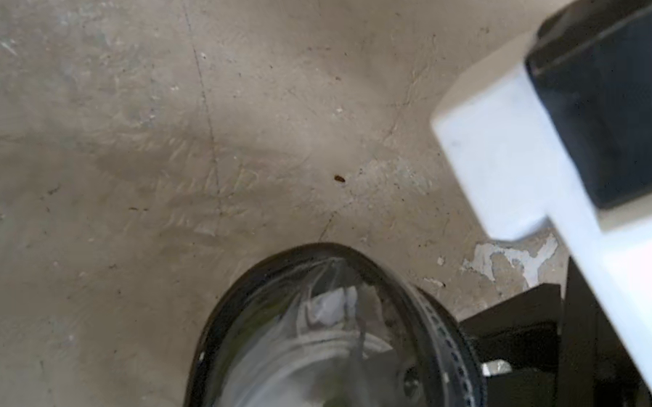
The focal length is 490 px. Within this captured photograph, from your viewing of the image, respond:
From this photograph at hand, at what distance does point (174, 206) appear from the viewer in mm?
172

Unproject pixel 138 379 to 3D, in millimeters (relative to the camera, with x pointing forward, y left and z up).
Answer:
(159, 53, -50)

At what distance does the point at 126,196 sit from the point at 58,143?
0.85 inches

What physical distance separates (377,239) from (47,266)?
10.6cm

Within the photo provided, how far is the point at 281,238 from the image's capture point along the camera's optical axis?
0.184 metres

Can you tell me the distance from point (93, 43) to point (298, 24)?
0.070 metres

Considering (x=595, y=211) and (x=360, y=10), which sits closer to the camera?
(x=595, y=211)

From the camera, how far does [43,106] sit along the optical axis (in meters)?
0.164

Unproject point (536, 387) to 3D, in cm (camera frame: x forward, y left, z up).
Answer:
(11.1, -5.2, -4.3)

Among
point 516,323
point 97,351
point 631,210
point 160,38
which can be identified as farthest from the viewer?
point 160,38

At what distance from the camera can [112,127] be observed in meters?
0.170

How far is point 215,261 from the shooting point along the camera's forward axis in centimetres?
17.4

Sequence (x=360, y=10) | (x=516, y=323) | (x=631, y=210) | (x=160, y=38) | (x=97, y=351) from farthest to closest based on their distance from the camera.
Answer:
(x=360, y=10), (x=160, y=38), (x=97, y=351), (x=516, y=323), (x=631, y=210)

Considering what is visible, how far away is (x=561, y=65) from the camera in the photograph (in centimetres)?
7.1

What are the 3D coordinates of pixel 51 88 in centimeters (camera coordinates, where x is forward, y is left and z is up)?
(16.5, 7.6, 3.0)

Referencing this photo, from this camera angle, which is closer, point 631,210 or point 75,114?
point 631,210

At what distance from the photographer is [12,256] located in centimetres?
15.4

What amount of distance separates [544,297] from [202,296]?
10.9 centimetres

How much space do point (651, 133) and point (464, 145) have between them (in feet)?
0.102

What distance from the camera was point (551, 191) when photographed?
0.080 meters

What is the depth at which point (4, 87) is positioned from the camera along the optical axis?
0.528 ft

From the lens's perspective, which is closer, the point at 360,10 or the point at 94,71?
the point at 94,71

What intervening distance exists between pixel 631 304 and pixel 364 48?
162 mm
